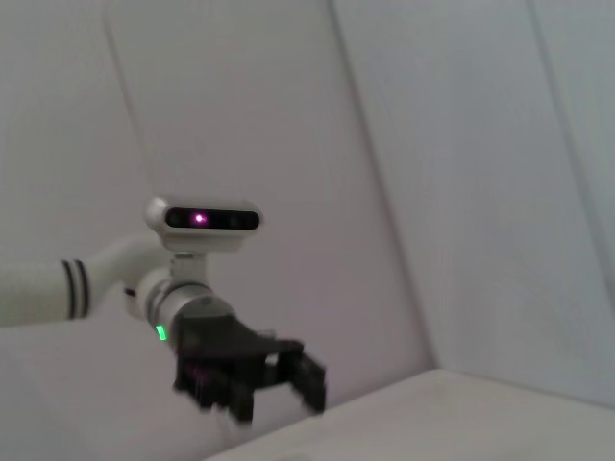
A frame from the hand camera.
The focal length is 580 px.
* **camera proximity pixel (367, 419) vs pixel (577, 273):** pixel (577, 273)
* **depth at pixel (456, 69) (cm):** 77.2
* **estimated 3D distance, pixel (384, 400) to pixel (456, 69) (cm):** 51.7
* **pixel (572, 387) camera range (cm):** 74.3
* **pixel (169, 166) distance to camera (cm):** 88.7
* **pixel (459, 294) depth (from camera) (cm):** 92.0
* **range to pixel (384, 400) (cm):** 93.5
